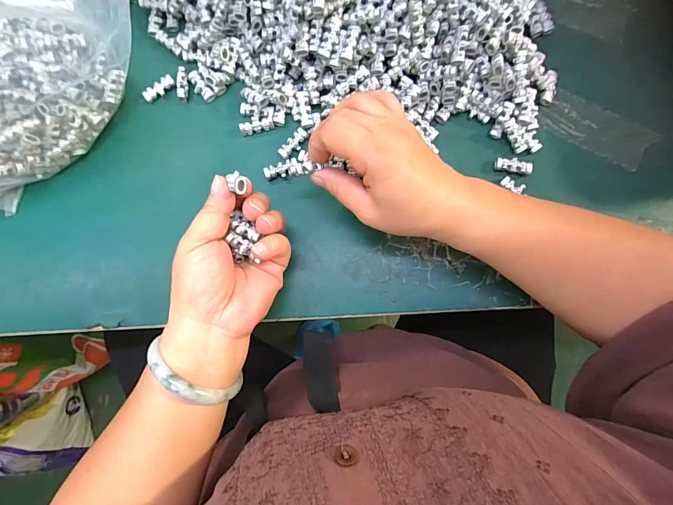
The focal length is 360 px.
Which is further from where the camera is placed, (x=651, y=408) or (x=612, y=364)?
(x=612, y=364)

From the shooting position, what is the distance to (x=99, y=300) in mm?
300

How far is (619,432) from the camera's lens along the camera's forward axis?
0.724 ft

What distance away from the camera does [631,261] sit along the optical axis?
23.2 centimetres

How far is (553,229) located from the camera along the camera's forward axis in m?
0.241

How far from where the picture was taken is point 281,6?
11.76 inches

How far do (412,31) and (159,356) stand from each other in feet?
1.031

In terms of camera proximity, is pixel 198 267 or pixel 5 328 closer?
pixel 198 267

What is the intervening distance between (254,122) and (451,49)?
0.176 metres

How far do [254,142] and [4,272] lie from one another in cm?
23.7

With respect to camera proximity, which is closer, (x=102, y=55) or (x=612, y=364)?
(x=612, y=364)

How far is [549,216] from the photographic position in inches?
9.66

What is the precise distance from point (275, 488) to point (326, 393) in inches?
4.55

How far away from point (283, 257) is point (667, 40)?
40.0 centimetres

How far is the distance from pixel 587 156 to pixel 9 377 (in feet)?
3.199

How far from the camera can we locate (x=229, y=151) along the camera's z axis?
1.052 ft

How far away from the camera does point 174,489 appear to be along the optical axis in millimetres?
236

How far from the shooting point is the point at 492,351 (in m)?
0.450

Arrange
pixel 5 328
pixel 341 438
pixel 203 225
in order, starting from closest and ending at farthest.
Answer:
pixel 341 438 → pixel 203 225 → pixel 5 328

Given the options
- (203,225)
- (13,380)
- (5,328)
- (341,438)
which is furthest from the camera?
(13,380)

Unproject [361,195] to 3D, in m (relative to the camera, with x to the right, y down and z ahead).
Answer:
(0.017, -0.040, 0.251)

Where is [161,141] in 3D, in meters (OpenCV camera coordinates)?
(-0.157, -0.100, 0.322)

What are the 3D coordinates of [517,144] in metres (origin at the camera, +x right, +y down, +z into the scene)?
(0.157, -0.093, 0.311)
